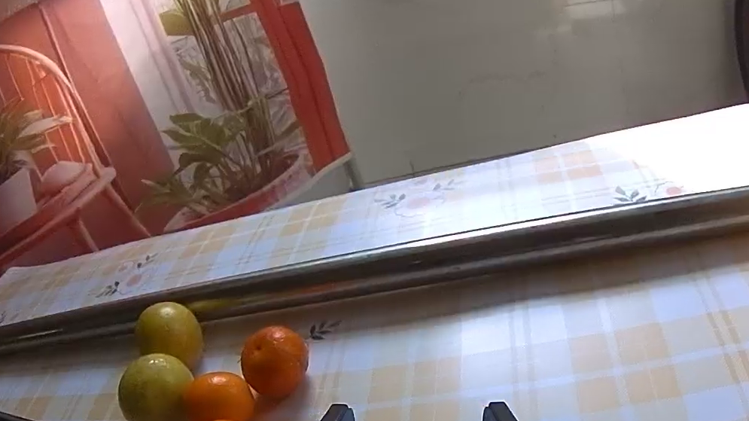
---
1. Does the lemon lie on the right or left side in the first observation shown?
left
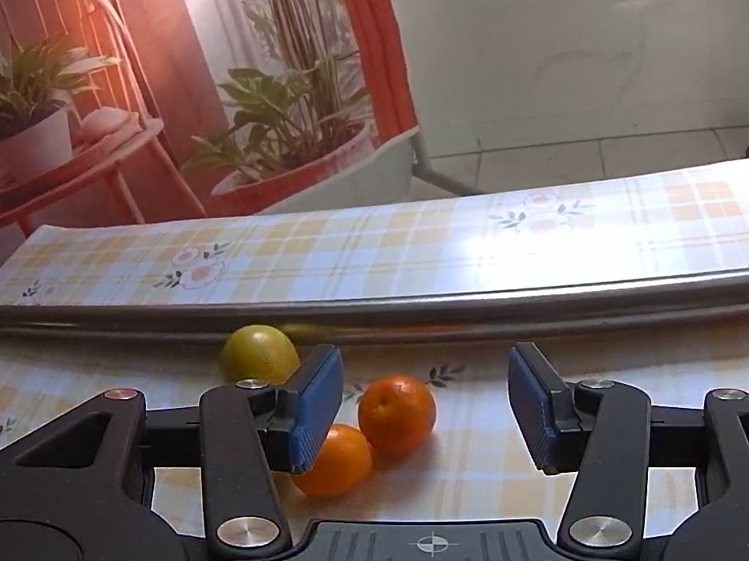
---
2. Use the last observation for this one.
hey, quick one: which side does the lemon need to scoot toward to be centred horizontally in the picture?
right
